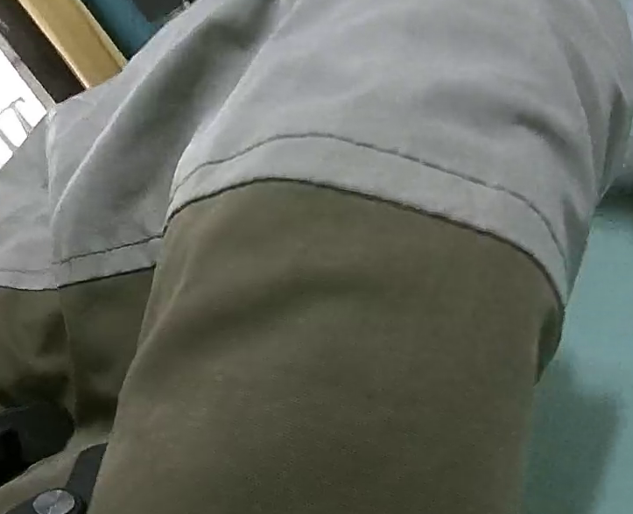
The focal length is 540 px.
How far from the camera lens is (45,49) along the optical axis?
128.5 centimetres

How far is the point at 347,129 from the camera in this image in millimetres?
82

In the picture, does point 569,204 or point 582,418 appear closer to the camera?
point 569,204

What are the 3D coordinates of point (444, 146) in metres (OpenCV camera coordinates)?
(0.020, -0.017, 0.082)

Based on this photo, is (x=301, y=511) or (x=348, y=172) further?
(x=348, y=172)

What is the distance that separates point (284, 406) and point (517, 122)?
6.1 cm

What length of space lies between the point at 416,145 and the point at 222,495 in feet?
0.188

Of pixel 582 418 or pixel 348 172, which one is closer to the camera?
pixel 348 172

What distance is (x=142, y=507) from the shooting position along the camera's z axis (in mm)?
61

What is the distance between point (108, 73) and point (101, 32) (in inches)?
4.39

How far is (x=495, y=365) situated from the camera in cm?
7.2

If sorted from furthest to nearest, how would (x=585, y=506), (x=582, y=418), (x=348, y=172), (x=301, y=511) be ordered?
1. (x=582, y=418)
2. (x=585, y=506)
3. (x=348, y=172)
4. (x=301, y=511)

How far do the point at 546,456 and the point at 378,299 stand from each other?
0.198 metres

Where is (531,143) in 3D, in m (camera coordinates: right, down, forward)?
(0.037, -0.019, 0.086)

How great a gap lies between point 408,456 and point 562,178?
5.6cm

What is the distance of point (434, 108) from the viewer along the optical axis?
3.30 inches

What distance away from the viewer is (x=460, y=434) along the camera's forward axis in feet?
0.217

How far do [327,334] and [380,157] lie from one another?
0.029 metres

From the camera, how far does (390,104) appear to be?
84 millimetres

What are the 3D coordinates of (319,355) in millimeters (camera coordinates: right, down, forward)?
(0, 13, 68)

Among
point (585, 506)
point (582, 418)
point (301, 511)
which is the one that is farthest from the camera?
point (582, 418)

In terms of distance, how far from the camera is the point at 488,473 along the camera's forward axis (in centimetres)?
6.6

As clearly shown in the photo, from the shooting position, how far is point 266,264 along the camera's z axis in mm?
75
